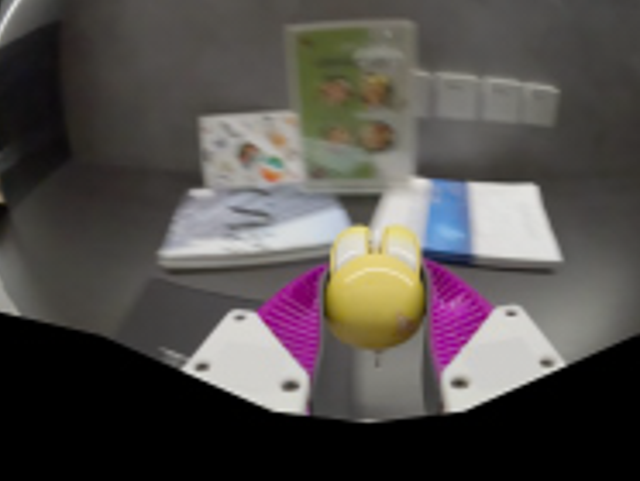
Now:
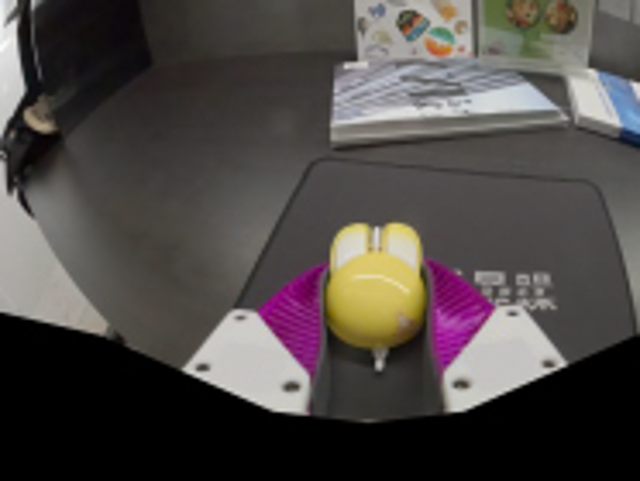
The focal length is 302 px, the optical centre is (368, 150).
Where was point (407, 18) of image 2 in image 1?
[244, 149]
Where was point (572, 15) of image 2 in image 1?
[389, 134]
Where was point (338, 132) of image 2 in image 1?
[165, 260]
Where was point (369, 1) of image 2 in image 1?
[213, 135]
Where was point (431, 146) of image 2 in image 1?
[227, 274]
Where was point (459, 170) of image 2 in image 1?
[237, 296]
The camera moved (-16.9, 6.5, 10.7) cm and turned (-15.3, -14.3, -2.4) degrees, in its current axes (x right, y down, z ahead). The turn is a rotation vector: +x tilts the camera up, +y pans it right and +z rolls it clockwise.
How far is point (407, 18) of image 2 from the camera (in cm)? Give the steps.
Match in image 1: (244, 149)
Lens distortion: too large to triangulate
Depth ≈ 49.3 cm
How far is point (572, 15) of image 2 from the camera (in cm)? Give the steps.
Match in image 1: (389, 134)
Lens distortion: too large to triangulate
Depth ≈ 37.9 cm
